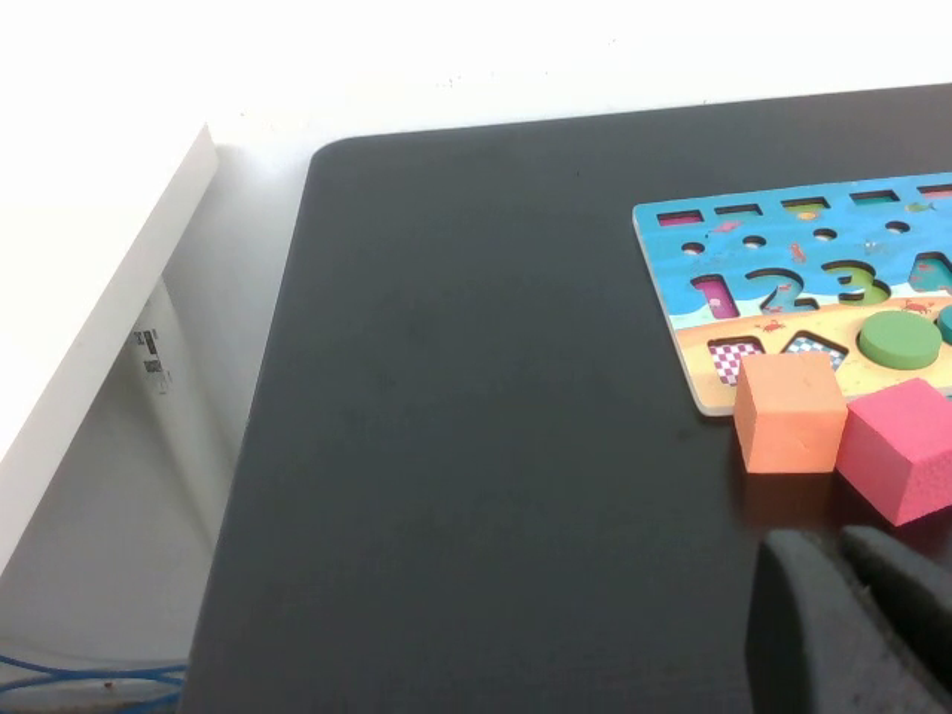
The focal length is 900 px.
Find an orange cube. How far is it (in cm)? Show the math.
Position in the image: (789, 417)
Edges: (790, 354), (790, 473)
Span in pixels = 473 - 354 = 119 px
Actual span ≈ 4.9 cm
Distance from the camera = focal length * actual span / span in pixels = 900 * 4.9 / 119 = 37.1 cm
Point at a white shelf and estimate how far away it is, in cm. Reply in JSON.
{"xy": [106, 296], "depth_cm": 45.3}
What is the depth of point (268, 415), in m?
0.407
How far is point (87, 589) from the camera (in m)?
0.771
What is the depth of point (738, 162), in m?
0.567
